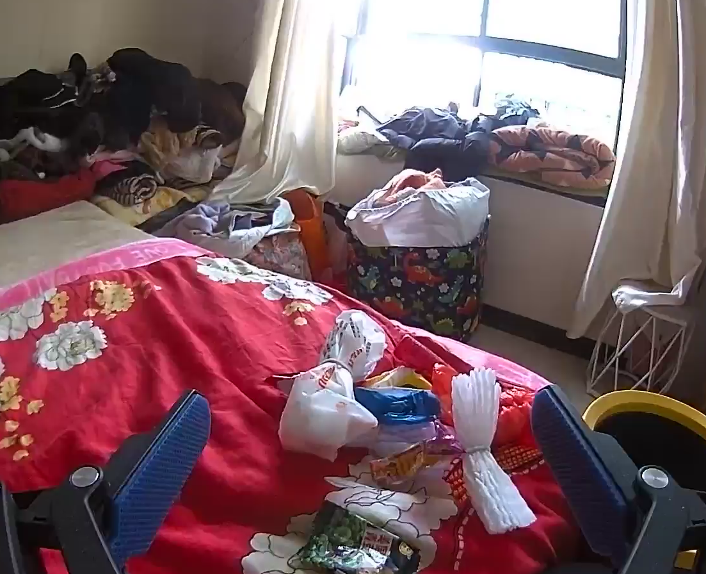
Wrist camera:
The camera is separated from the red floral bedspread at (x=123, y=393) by 332 millimeters.
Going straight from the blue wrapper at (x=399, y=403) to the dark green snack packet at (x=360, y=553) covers 143 millimeters.
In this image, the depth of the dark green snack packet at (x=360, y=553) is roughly 211 millimeters.
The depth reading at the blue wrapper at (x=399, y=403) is 330 millimeters.
